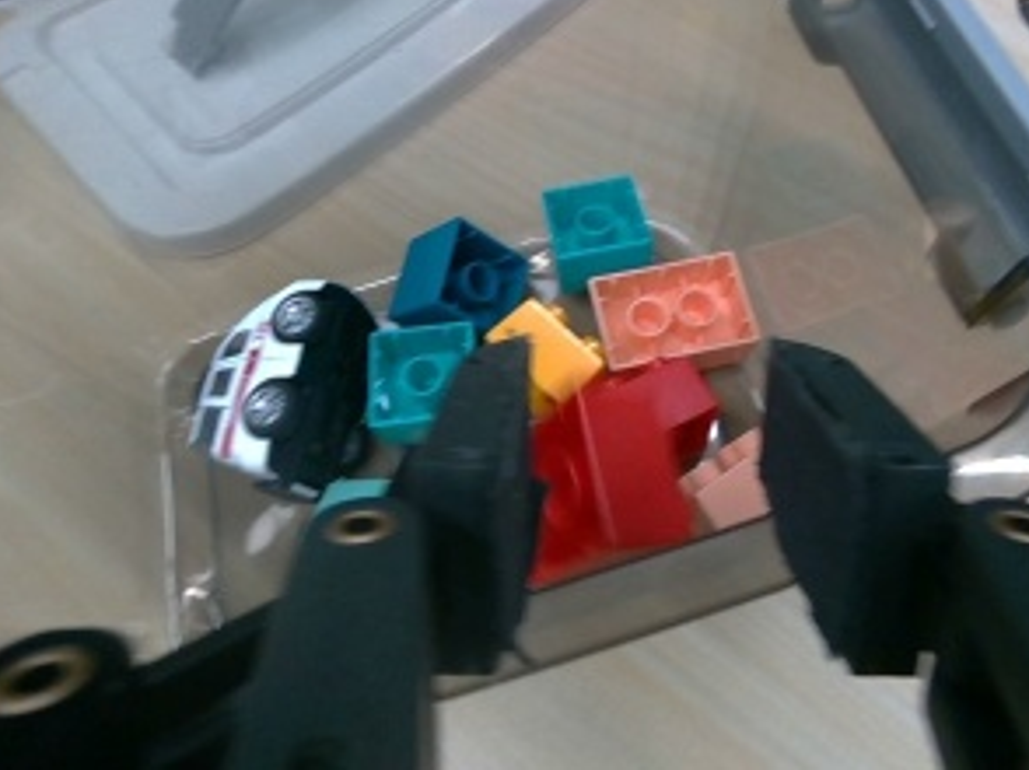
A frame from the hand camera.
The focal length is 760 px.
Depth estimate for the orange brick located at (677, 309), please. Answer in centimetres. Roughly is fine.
Around 24 cm.
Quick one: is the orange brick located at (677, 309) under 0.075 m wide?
Yes.
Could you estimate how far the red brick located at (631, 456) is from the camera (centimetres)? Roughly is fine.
Around 21 cm.
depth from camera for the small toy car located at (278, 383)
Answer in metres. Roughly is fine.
Around 0.21 m.
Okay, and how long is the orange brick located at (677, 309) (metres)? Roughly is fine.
Around 0.05 m.
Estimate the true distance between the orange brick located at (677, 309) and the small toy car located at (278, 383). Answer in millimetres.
Around 120 mm.
